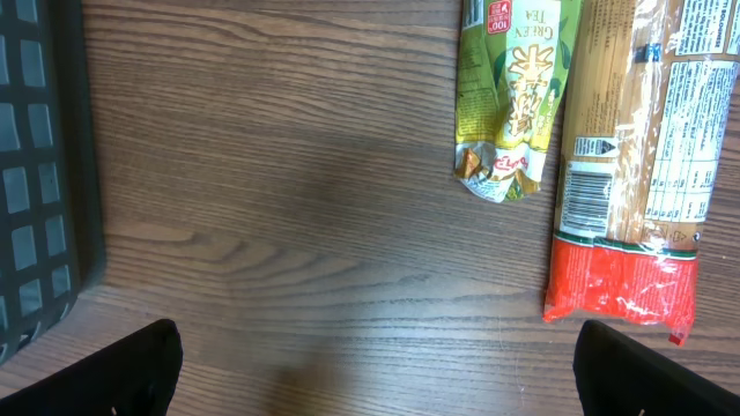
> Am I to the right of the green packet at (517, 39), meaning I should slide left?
no
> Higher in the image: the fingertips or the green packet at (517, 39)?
the green packet at (517, 39)
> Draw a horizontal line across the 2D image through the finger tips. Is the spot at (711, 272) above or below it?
above
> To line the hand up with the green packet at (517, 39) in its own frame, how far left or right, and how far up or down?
7.3 centimetres to the right, 6.6 centimetres up
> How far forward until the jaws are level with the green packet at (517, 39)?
13.5 centimetres
